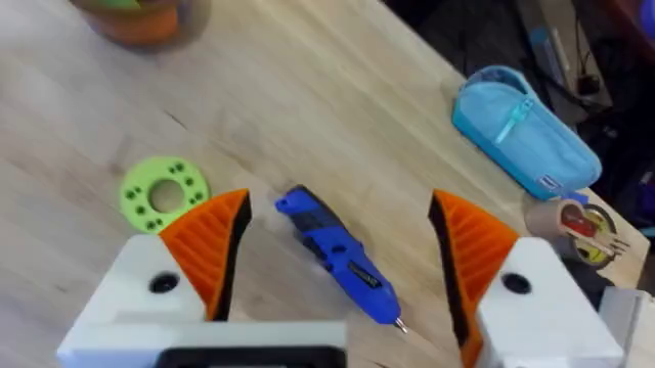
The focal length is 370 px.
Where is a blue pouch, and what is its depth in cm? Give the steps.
Position in the image: (527, 129)
Edges: (497, 164), (550, 111)
Apparent size = √((550 - 497)² + (164 - 111)²) = 75 px
Real size ≈ 10.4 cm
Depth = focal length × real size / apparent size = 370 × 10.4 / 75 = 51.3 cm
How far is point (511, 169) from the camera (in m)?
0.568
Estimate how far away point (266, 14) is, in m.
0.489
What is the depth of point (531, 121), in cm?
50.4
